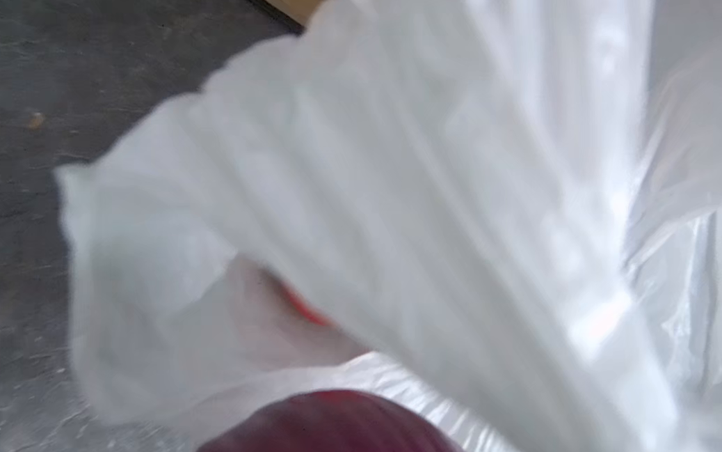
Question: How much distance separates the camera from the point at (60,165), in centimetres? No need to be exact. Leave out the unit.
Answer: 21

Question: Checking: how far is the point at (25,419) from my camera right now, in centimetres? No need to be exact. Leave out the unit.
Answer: 17

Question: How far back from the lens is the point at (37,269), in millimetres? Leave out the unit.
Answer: 188

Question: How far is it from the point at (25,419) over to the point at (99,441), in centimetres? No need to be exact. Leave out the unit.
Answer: 3

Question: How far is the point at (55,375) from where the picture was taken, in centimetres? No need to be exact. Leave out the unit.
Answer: 18

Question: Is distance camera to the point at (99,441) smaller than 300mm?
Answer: yes

